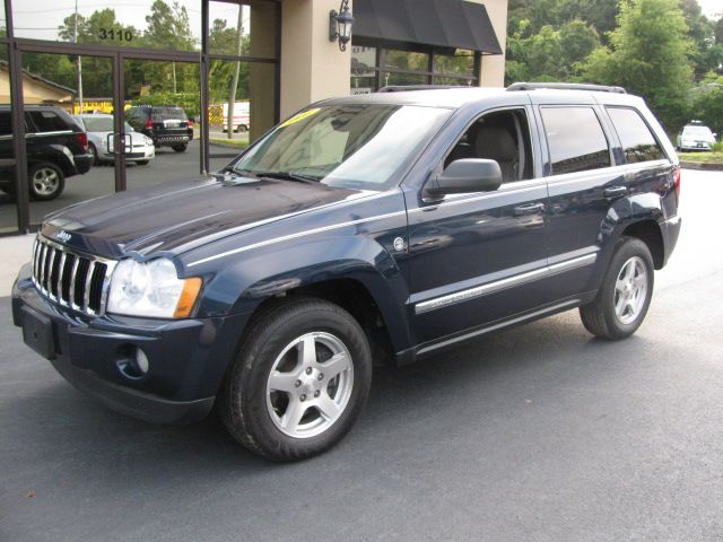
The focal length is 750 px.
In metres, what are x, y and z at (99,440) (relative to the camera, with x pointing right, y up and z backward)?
(-1.33, -0.86, -3.83)

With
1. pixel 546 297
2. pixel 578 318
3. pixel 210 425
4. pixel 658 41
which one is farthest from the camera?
pixel 658 41

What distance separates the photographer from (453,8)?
14.8 meters

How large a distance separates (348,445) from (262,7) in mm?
10001

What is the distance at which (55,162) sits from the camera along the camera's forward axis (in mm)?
10039

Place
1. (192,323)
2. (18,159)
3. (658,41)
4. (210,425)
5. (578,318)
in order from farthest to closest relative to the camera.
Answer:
(658,41) > (18,159) > (578,318) > (210,425) > (192,323)

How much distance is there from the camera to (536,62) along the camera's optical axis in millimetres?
60781

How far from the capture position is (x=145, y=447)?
378 cm

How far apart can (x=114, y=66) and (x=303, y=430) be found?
26.7 ft

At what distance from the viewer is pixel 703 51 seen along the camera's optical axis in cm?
7375

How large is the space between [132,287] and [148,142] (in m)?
8.18

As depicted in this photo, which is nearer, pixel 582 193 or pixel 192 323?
pixel 192 323

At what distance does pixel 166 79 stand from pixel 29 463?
8.32 m

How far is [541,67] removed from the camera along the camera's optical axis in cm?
6078

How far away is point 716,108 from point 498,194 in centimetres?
4496

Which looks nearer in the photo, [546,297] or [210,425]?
[210,425]

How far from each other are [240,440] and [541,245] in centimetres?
225

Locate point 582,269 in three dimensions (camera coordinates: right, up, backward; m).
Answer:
(1.47, 0.01, -5.00)

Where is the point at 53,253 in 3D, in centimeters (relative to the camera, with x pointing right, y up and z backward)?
(-154, 9, -376)

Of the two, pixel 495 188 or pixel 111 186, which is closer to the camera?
pixel 495 188

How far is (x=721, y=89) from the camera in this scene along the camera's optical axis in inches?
1747

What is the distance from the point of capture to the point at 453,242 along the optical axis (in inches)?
162

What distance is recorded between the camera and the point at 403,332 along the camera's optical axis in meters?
3.96
